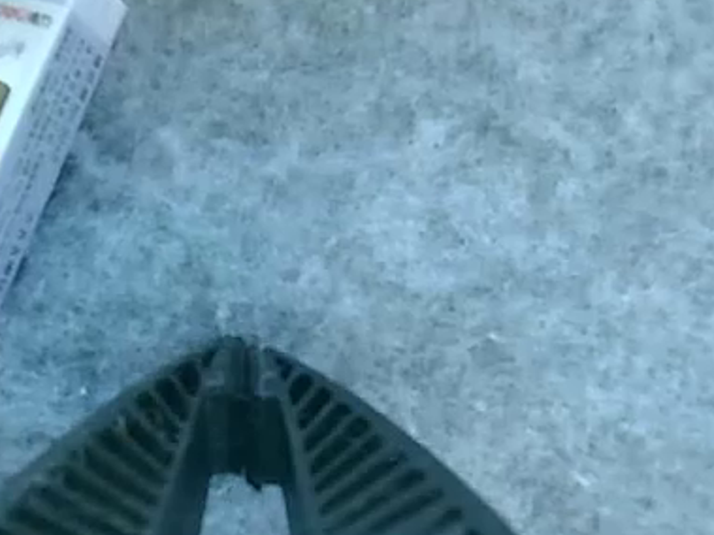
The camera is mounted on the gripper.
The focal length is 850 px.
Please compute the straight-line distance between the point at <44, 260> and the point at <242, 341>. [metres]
0.037m

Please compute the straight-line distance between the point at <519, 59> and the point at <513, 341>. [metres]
0.049m

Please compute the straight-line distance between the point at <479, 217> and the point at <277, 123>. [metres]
0.038m

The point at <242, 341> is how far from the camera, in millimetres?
138mm

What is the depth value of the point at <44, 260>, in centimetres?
14.1cm

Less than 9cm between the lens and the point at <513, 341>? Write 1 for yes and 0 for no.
0

